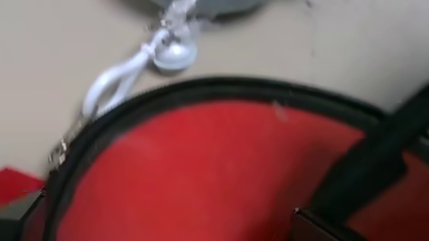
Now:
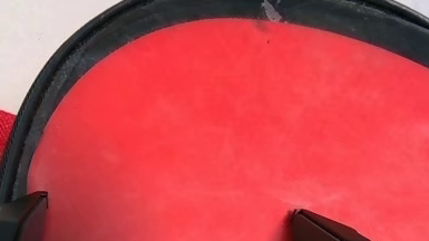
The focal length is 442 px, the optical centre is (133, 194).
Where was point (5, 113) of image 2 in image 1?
[29, 178]
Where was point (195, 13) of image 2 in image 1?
[209, 102]
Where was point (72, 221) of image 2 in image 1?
out of view
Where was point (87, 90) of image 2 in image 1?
[111, 168]
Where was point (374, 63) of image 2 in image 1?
hidden
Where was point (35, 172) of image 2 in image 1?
out of view
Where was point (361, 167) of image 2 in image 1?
out of view
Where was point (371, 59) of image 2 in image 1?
hidden
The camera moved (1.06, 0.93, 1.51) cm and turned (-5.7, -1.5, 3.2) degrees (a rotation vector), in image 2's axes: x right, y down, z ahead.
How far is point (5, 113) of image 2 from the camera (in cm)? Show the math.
In image 1: (29, 178)
Lens distortion: small
Without the rotation = (29, 178) rotated by (5.7, 1.5, -3.2) degrees = (38, 139)
Disparity in x = 38 - 5 = 33 px
Pixels from centre = 38 - 133 = -95 px
Depth = (focal length × move right - pixels from centre × move ahead) / disparity = (442 × 1.06 - (-95) × 1.51) / 33 = (468.52 - (-143.45)) / 33 = 611.97 / 33 = 18.5 cm
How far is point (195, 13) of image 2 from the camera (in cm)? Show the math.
In image 1: (209, 102)
Lens distortion: small
Without the rotation = (209, 102) rotated by (5.7, 1.5, -3.2) degrees = (216, 50)
Disparity in y = 50 - 13 = 37 px
Pixels from centre = 50 - 194 = -144 px
Depth = (focal length × move down - pixels from centre × move ahead) / disparity = (442 × 0.93 - (-144) × 1.51) / 37 = (411.06 - (-217.44)) / 37 = 628.5 / 37 = 17.0 cm
